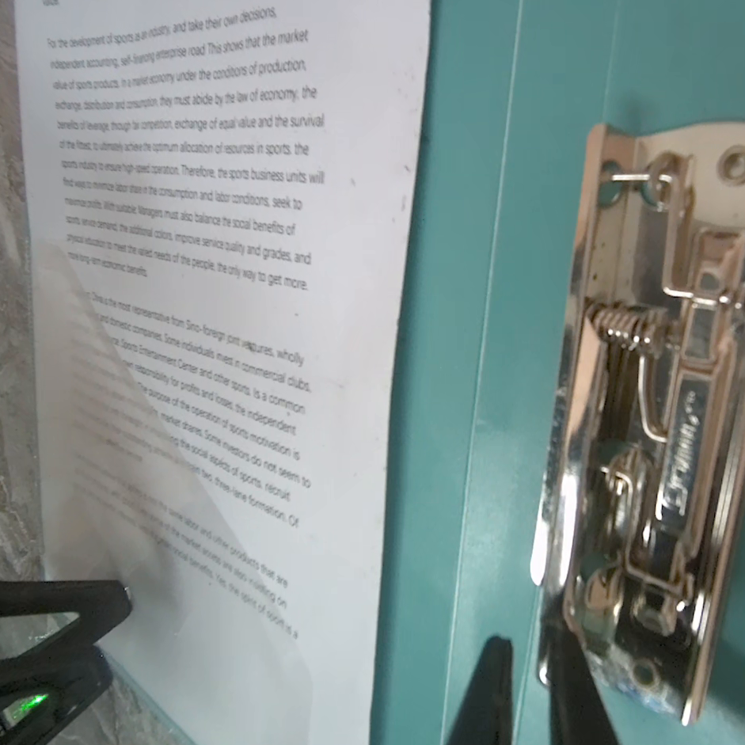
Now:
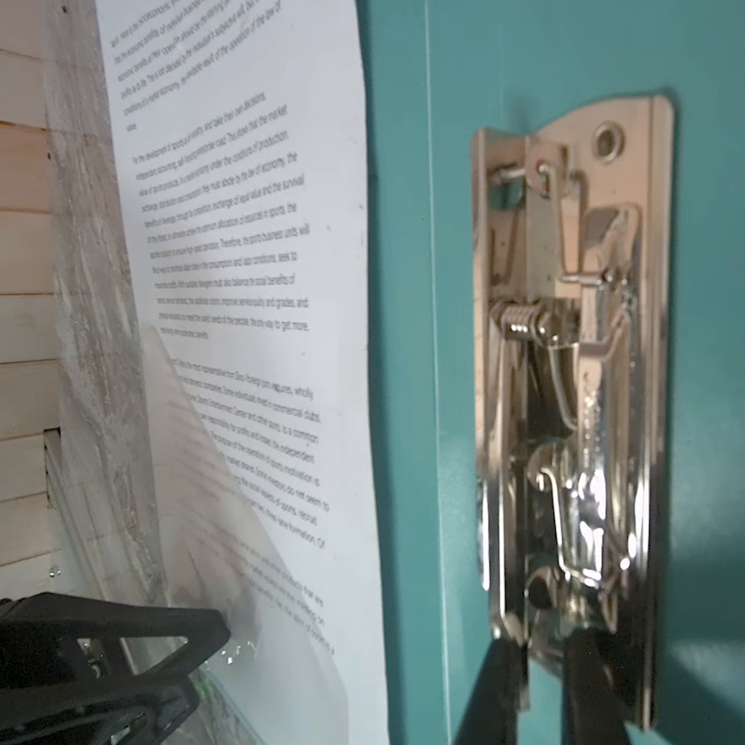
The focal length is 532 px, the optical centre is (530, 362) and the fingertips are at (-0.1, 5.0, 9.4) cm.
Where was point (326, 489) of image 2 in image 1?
[310, 464]
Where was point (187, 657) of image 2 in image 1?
[79, 635]
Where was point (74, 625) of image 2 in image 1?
out of view
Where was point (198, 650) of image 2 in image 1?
[91, 626]
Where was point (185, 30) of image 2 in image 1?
out of view
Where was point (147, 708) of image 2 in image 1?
[51, 690]
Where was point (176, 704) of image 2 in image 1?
[88, 682]
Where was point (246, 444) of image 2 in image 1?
[194, 403]
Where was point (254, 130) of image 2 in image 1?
[253, 48]
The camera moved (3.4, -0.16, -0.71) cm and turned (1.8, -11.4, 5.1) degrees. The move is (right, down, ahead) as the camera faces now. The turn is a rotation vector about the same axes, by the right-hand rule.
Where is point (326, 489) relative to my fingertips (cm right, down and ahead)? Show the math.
In image 1: (310, 464)
Lens distortion: small
With the camera's turn undone = (310, 464) rotated by (-1.8, 11.4, -5.1) degrees = (435, 489)
Parallax in x = 435 - 326 = 109 px
Pixels from centre = 435 - 530 = -95 px
Depth = (focal length · move right - pixels from centre · move ahead) / parallax = (532 · 3.4 - (-95) · (-0.71)) / 109 = (1808.8 - 67.45) / 109 = 1741.35 / 109 = 16.0 cm
Right of the camera ≈ -6.1 cm
Down from the camera ≈ 3.6 cm
From the fingertips = (right, down, depth) - fingertips = (-6.1, 3.6, 16.0) - (-0.1, 5.0, 9.4) = (-6.0, -1.4, 6.6) cm
Between the fingers? no
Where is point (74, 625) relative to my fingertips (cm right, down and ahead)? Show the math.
In image 1: out of view, so can't triangulate
Depth by eye ≈ 21.0 cm
Right of the camera ≈ -18.0 cm
Down from the camera ≈ 9.8 cm
From the fingertips = (right, down, depth) - fingertips = (-18.0, 9.8, 21.0) - (-0.1, 5.0, 9.4) = (-17.9, 4.8, 11.6) cm
Between the fingers? no
